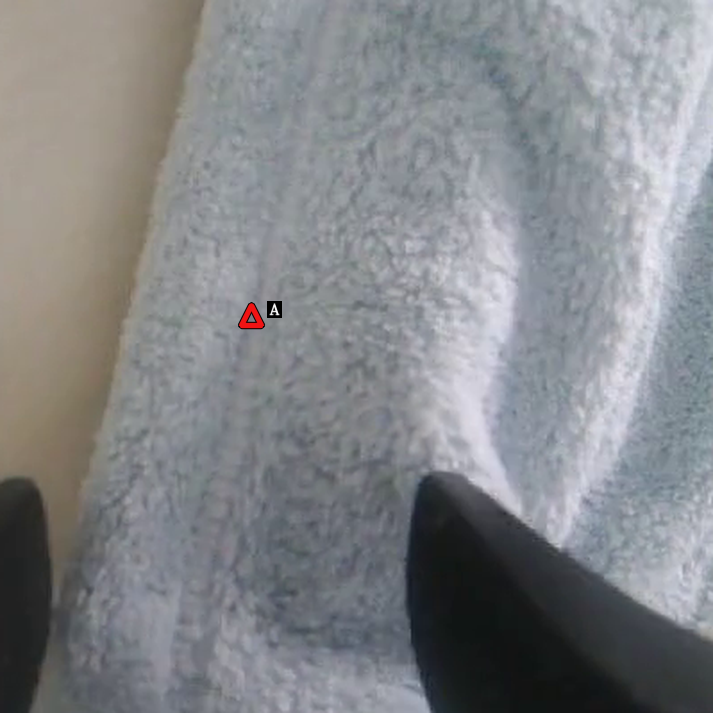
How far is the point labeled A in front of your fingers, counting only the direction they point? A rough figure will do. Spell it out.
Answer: Three centimetres.
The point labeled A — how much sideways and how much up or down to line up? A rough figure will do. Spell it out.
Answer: Right by zero centimetres, then up by three centimetres.
